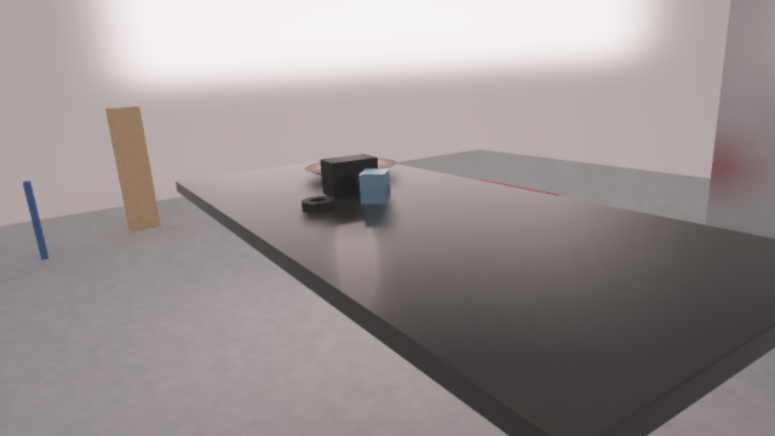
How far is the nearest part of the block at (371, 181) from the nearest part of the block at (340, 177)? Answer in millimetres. 27 millimeters
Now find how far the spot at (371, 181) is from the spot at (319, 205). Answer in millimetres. 119 millimeters
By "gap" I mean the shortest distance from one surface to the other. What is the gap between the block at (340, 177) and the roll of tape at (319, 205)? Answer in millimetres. 51 millimeters
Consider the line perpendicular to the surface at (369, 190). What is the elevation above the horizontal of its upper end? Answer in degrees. 0 degrees
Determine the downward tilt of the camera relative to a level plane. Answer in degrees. 15 degrees
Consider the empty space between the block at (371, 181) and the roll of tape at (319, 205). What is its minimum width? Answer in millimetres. 55 millimeters
